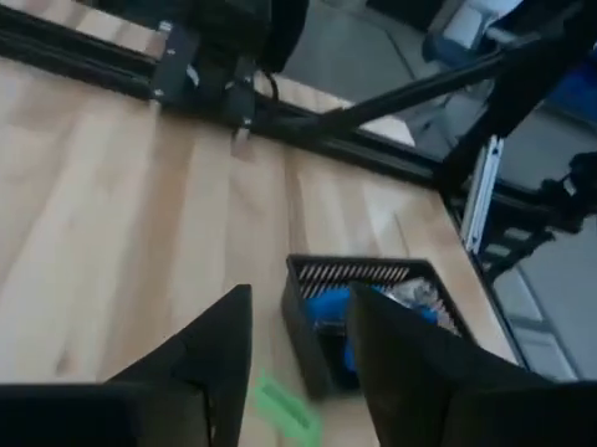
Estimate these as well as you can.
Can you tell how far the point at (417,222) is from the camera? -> around 53.2 cm
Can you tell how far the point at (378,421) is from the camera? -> around 8.6 cm
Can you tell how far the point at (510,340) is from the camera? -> around 45.0 cm
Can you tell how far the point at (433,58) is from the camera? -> around 249.3 cm
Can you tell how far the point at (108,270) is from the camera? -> around 29.9 cm
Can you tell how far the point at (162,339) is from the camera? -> around 28.3 cm
